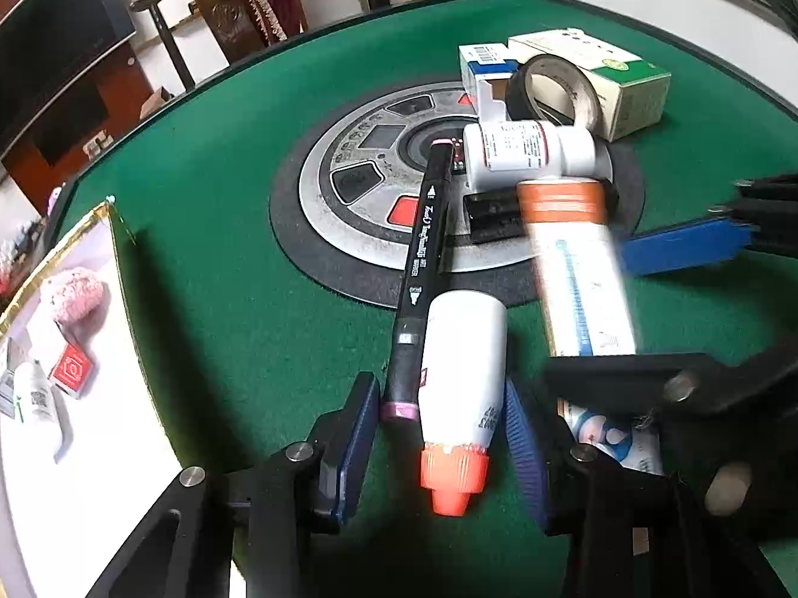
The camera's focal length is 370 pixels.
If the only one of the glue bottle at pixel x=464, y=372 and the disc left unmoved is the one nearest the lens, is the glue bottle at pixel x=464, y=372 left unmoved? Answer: yes
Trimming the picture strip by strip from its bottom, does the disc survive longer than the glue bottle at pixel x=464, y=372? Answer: yes
